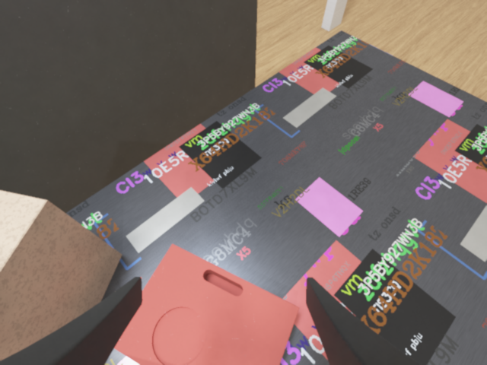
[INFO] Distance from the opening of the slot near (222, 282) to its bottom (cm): 2.2 centimetres
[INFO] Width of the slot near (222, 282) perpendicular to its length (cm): 1.3 centimetres
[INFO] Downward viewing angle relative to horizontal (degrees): 59°
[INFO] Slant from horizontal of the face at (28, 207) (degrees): 0°
